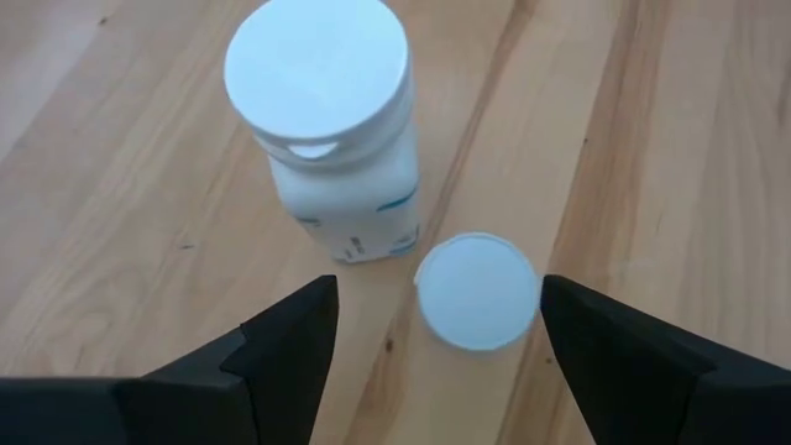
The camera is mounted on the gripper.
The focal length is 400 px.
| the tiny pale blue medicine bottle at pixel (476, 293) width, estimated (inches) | 1 |
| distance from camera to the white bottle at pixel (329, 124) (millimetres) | 75 |
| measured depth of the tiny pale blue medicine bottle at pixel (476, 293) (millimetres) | 87 |
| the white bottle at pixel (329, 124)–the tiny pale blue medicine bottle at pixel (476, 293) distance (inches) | 2 |
